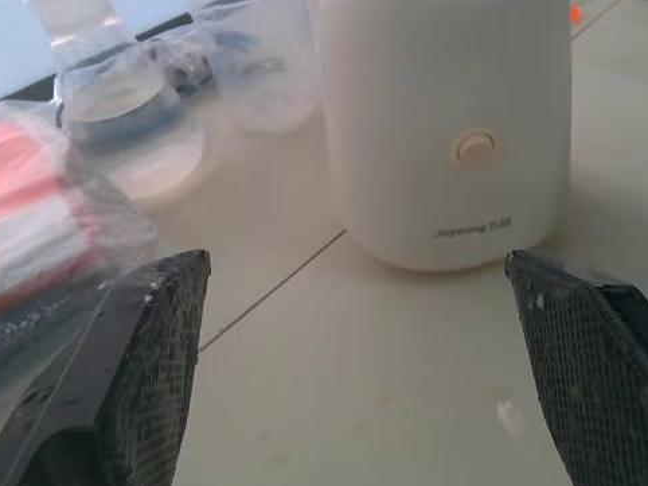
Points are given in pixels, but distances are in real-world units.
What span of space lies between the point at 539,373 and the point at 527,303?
1.3 centimetres

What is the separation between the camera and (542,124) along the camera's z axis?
0.250m

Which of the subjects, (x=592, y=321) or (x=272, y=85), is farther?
(x=272, y=85)

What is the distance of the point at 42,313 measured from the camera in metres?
0.293

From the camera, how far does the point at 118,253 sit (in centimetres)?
30.4

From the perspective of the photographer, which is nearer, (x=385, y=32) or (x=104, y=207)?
(x=385, y=32)

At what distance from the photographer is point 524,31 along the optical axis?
0.725 ft

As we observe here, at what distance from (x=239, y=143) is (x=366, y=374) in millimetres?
251

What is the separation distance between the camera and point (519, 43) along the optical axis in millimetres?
224

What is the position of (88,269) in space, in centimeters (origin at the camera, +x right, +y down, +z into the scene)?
(-13.5, 1.5, 29.8)

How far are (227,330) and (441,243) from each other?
0.129m

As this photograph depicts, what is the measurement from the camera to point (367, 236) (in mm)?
309

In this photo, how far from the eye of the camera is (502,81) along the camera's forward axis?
23.2 cm

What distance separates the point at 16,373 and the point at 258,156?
23.1cm

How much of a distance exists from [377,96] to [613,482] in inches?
7.94

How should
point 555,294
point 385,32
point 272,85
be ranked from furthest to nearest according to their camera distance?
point 272,85
point 385,32
point 555,294

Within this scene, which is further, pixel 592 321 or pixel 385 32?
pixel 385 32

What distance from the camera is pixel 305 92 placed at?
1.433ft

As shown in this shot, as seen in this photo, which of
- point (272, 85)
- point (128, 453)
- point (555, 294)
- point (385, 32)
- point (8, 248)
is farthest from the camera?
point (272, 85)

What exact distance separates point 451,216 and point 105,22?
0.253 meters

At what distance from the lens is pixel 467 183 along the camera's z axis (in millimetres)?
262

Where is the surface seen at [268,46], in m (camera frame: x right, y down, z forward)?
(-0.043, -0.151, 0.401)

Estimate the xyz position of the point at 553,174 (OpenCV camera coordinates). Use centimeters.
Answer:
(11.7, -3.5, 27.2)
